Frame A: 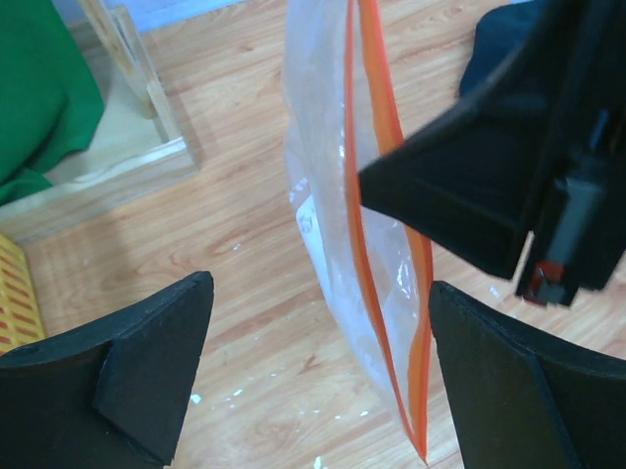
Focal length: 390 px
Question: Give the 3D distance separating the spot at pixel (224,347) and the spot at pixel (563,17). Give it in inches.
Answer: 14.9 in

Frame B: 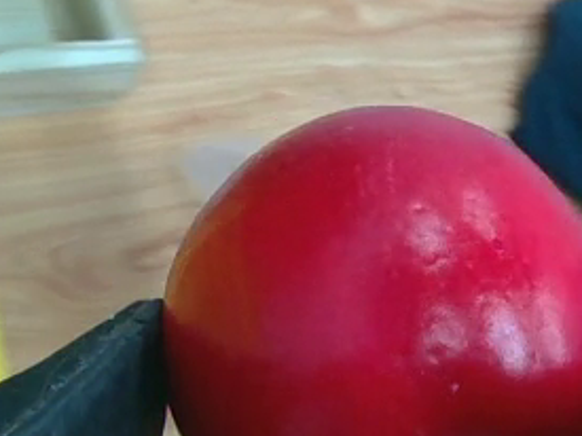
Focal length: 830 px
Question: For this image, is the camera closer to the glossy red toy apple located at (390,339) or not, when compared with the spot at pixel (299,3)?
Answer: Yes

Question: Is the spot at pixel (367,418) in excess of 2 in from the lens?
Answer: Yes

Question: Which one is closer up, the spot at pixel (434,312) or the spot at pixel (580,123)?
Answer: The spot at pixel (434,312)

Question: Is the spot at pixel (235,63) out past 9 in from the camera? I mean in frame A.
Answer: Yes

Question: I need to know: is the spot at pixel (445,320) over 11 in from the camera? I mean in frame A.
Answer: No

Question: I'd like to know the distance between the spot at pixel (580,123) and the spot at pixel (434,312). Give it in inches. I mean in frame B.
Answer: 24.5 in

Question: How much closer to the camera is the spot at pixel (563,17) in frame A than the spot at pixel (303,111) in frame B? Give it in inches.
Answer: 20.0 in

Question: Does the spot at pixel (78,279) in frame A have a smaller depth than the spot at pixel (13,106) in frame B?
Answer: Yes

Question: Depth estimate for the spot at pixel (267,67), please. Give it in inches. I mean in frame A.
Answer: 20.7 in

